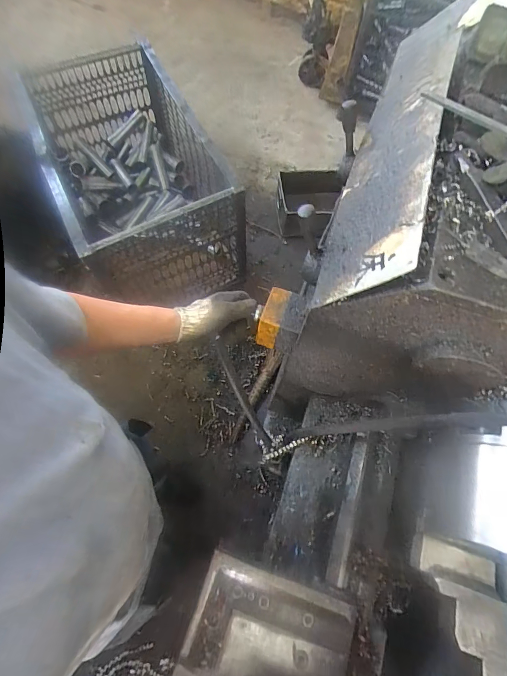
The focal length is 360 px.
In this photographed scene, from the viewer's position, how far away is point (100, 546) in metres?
0.302

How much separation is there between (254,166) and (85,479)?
6.208ft

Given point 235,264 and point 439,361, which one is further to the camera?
point 235,264

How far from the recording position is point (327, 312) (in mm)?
427

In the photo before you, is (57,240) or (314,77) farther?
(314,77)

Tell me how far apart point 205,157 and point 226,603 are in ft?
4.304

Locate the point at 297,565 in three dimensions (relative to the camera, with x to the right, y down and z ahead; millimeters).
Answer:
(68, 357, 562)

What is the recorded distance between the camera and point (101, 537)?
0.305 m

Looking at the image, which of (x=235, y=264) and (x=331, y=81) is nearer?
(x=235, y=264)

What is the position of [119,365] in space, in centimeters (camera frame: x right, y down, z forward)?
(-53.3, 10.9, 142.6)

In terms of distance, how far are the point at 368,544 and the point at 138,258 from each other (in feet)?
2.955

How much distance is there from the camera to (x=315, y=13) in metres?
2.129

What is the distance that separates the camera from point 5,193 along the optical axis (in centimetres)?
128.5

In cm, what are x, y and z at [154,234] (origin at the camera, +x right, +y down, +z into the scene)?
(-29.4, -30.7, 106.5)

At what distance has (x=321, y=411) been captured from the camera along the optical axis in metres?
0.683

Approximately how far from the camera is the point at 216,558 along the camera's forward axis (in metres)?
0.480

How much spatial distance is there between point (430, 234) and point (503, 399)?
206mm

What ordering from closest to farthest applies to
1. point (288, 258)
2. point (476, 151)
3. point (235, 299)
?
1. point (476, 151)
2. point (235, 299)
3. point (288, 258)

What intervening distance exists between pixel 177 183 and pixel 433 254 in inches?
55.41

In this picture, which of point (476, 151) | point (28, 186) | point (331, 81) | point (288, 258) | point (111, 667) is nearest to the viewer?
point (476, 151)

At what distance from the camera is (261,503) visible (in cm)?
130.2

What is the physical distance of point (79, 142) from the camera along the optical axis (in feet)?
4.613

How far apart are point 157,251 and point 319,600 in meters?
0.948
